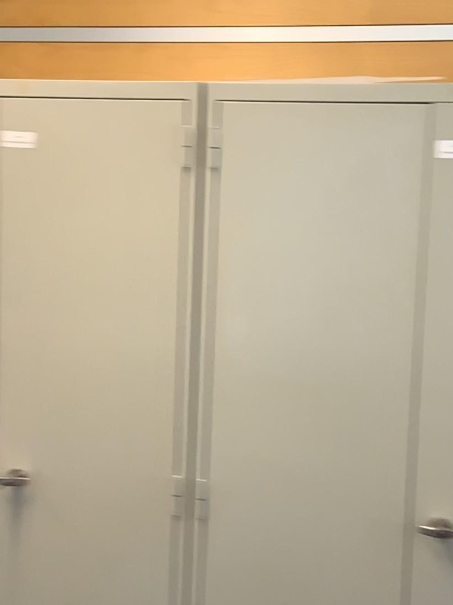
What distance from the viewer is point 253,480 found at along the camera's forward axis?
201cm

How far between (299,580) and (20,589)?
0.70 meters

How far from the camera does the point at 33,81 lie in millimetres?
2087

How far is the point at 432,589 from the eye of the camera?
1925 millimetres

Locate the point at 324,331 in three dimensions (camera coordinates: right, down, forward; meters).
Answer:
(0.21, 0.06, 1.93)

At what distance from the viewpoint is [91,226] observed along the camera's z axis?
6.75 ft

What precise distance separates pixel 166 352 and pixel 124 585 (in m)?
0.57

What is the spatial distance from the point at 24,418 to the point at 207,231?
0.64 metres

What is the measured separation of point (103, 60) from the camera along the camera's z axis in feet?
8.38

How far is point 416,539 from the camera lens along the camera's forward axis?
1925mm

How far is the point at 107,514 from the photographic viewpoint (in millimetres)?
2121

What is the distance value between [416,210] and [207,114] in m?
0.51

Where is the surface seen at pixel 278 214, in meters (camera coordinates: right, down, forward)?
(0.11, -0.19, 1.93)

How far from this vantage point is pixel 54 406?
2.13 meters

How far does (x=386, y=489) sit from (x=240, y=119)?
2.86ft

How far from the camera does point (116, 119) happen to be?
2011 mm

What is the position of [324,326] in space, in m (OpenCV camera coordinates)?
(0.21, 0.05, 1.93)
